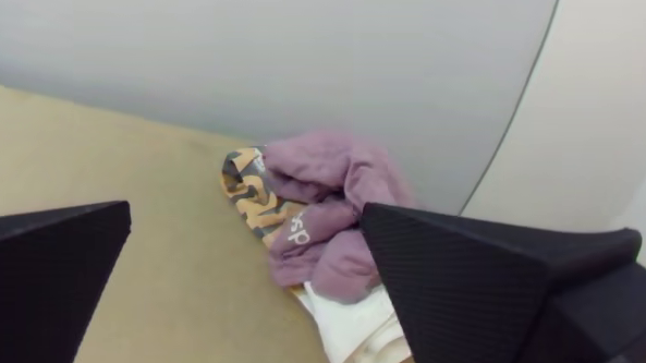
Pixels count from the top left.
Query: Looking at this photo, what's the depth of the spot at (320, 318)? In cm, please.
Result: About 29.9cm
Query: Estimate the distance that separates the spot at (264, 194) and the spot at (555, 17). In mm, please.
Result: About 664mm
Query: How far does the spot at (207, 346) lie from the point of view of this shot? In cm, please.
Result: About 27.8cm
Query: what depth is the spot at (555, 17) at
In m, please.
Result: About 0.599m
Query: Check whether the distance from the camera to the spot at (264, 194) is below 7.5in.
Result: No
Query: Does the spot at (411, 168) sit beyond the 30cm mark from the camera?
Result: Yes
